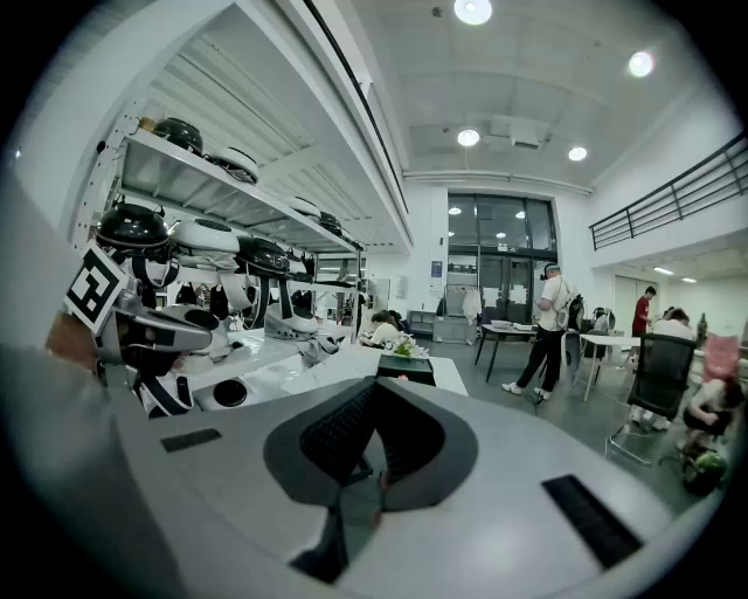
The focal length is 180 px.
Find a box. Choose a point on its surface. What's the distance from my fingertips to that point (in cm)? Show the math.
Where the fingertips would meet: pixel (365, 378), depth ≈ 10.7 cm
Box: pixel (406, 370), depth ≈ 71.5 cm
Forward = object depth − fingertip depth = 71.5 − 10.7 = 60.8 cm
Right of the fingertips ≈ 13.2 cm
Down from the fingertips ≈ 26.9 cm
Total distance = √(forward² + right² + down²) = √(60.8² + 13.2² + 26.9²) = 67.8 cm
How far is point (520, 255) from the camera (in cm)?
426.7
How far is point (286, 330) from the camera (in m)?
1.18
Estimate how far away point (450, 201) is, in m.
4.97
